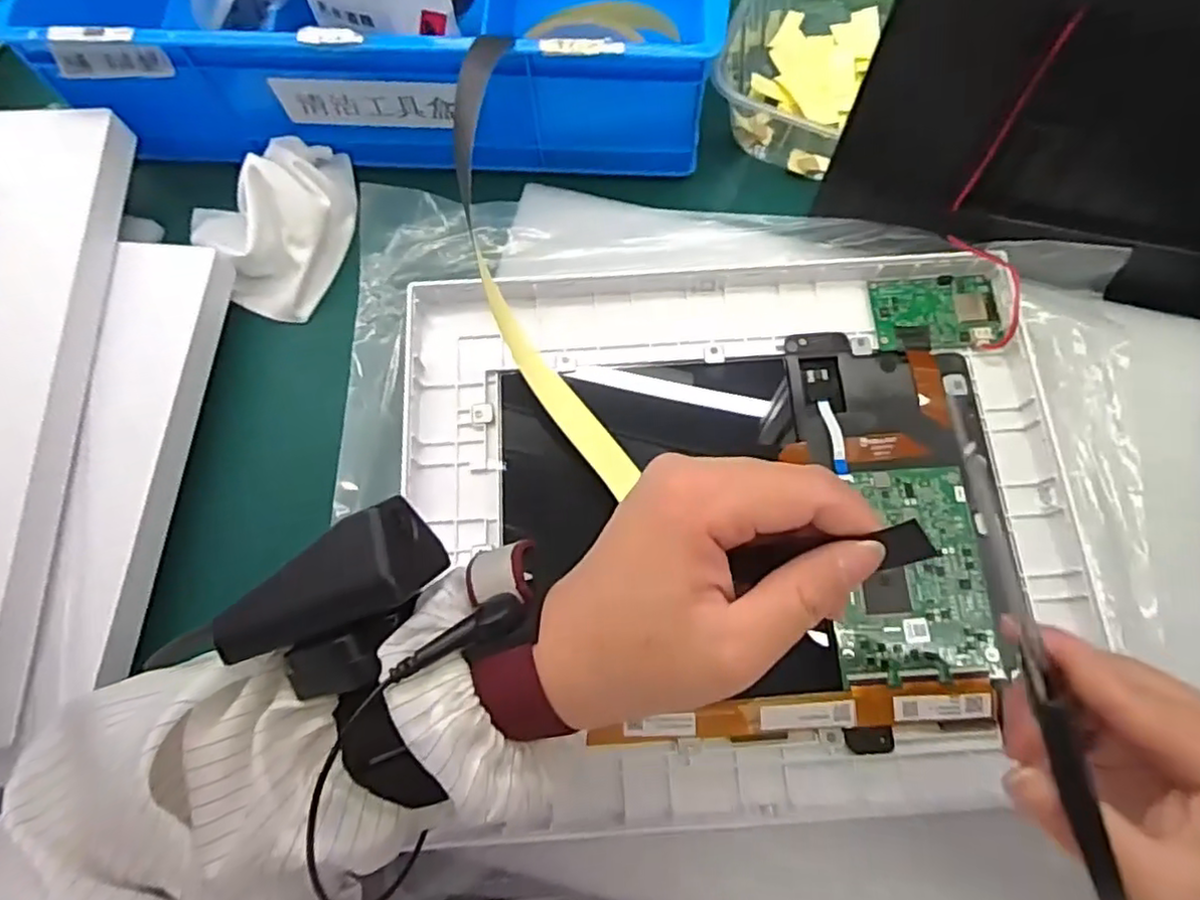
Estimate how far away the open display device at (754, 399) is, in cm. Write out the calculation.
Endpoints: (398, 488), (1060, 488)
Actual span ≈ 30.4 cm
Span in pixels = 1060 − 398 = 662 px
Focal length ≈ 670 px
Depth = focal length × actual span / span in pixels = 670 × 30.4 / 662 = 30.8 cm
